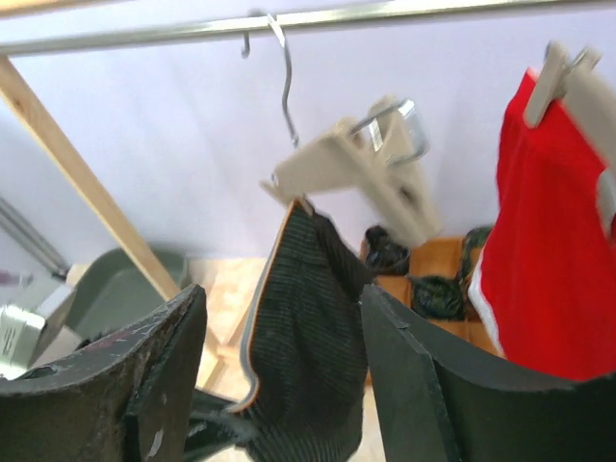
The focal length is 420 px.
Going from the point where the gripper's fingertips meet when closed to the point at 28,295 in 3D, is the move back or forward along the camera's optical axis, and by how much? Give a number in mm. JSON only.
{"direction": "forward", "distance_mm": 95}

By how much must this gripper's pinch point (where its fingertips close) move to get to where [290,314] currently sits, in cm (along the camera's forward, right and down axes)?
(20.0, -0.7, 4.8)

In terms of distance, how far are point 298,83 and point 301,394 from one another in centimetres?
42.1

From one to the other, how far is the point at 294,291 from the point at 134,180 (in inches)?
21.97

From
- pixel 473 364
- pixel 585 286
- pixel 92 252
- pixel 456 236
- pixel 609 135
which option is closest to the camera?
pixel 473 364

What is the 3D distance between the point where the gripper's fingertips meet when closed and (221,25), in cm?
17.0

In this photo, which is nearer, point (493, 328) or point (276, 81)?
point (493, 328)

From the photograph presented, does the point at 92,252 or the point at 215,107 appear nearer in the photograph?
the point at 215,107

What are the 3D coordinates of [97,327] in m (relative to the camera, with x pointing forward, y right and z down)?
(0.854, -0.440, 0.202)

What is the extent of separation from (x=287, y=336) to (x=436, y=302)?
36.1 centimetres

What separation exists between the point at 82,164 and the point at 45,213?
1.872 feet

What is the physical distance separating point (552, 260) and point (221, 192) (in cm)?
58.7

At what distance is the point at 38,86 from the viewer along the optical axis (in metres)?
0.66

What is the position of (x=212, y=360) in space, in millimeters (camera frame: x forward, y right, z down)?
(739, -172, 232)

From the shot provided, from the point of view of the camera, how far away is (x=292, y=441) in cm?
33.4

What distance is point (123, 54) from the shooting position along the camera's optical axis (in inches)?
23.50

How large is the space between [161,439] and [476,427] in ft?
0.23

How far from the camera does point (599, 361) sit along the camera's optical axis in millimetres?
269

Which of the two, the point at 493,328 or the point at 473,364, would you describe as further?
the point at 493,328

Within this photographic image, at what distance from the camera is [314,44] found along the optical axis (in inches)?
21.50

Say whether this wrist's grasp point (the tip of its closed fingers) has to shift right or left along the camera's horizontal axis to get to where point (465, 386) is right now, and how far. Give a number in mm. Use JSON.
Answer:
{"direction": "right", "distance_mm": 32}

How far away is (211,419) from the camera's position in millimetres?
282

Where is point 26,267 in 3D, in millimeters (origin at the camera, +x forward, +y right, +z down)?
(953, -662, 85)

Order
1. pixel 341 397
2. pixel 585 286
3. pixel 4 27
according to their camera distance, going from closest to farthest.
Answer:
pixel 585 286, pixel 341 397, pixel 4 27

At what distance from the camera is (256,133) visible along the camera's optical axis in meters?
0.66

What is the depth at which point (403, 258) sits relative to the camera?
2.339 feet

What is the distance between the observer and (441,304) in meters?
0.63
